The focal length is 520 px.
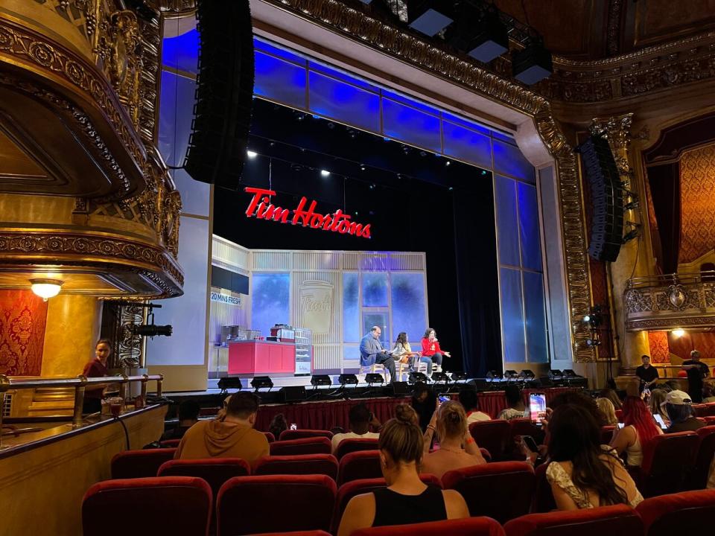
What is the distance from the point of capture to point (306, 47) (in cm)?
1005

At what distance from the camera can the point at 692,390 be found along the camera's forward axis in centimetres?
918

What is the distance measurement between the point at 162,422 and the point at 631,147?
522 inches

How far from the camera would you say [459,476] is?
231cm

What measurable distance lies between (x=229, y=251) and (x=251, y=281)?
4.46 ft

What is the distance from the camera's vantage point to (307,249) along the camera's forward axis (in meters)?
15.9

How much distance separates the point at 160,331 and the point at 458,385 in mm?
5701

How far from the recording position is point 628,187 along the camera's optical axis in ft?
44.0

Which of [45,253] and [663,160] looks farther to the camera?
[663,160]

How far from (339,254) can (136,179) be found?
11359 mm

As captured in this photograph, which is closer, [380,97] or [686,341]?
[380,97]

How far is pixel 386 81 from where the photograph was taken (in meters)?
11.3

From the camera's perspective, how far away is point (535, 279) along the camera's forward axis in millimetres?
14281

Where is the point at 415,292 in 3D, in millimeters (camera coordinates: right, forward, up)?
(1815, 16125, -775)

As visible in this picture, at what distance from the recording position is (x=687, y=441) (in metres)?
3.50

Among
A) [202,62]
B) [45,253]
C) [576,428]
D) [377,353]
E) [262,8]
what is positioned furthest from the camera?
[377,353]

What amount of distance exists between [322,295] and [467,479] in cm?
1330

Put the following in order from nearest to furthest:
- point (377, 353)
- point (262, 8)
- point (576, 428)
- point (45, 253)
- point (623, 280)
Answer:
point (576, 428) → point (45, 253) → point (262, 8) → point (377, 353) → point (623, 280)

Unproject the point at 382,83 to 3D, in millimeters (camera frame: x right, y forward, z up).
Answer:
(548, 11398, 4046)

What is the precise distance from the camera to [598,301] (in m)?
13.2

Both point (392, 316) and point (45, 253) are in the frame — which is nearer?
point (45, 253)

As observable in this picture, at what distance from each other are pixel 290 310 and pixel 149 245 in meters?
9.80

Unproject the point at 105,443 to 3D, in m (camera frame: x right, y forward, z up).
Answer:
(-1.94, 3.99, -1.35)
